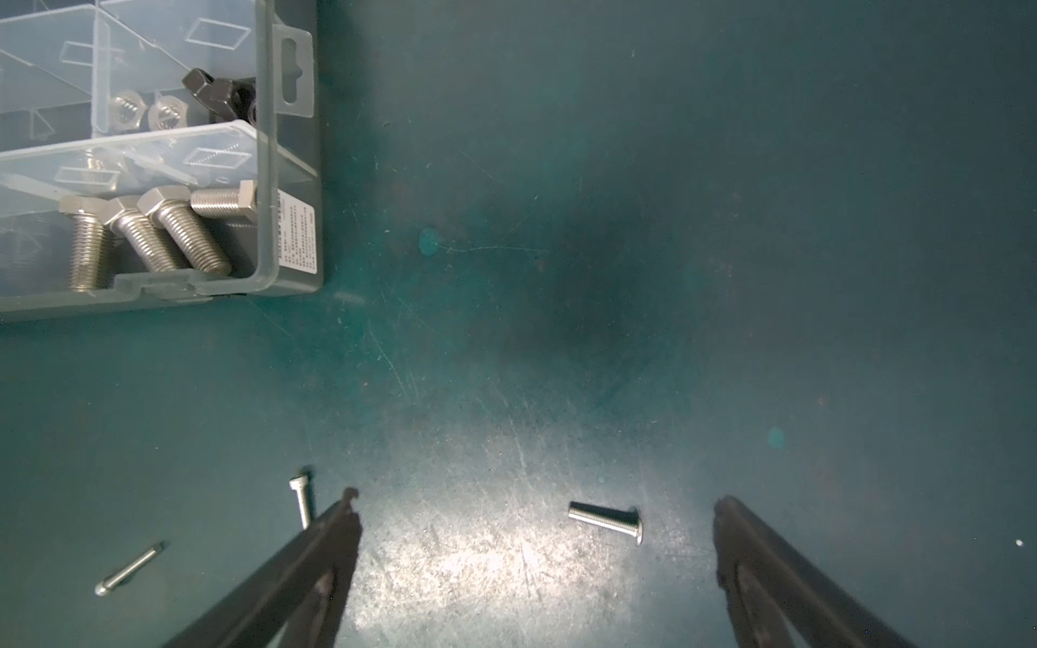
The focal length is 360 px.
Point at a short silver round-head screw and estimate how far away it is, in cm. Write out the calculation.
Position in the image: (606, 517)
Edge pixels: (574, 501), (643, 529)
Apparent span = √((643 - 574)² + (529 - 501)²) = 74 px
Physical span ≈ 3.8 cm
Distance from the camera = focal length × physical span / apparent span = 360 × 3.8 / 74 = 18.5 cm
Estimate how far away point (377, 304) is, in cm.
21.1
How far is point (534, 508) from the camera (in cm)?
19.5
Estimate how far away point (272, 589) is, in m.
0.064
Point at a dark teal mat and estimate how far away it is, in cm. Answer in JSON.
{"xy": [617, 225], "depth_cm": 20.4}
